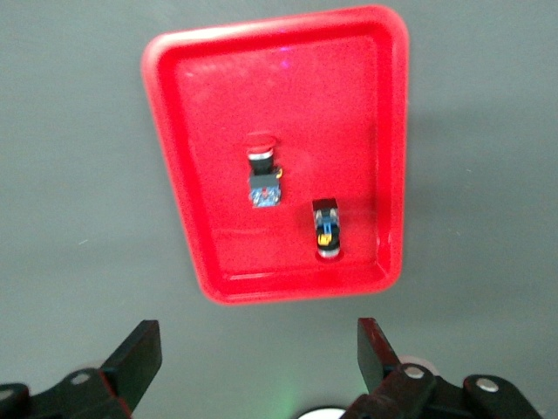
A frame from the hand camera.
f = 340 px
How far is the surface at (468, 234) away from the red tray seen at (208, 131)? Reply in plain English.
The estimated distance from the red tray seen at (208, 131) to the surface at (468, 234) is 0.352 meters.
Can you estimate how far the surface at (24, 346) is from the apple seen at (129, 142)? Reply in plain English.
This image doesn't seem to have an apple in it.
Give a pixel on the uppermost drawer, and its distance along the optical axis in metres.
No uppermost drawer in view, so I can't say.
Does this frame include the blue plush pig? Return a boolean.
False
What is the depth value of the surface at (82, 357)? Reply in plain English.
The surface at (82, 357) is at a depth of 0.540 meters.
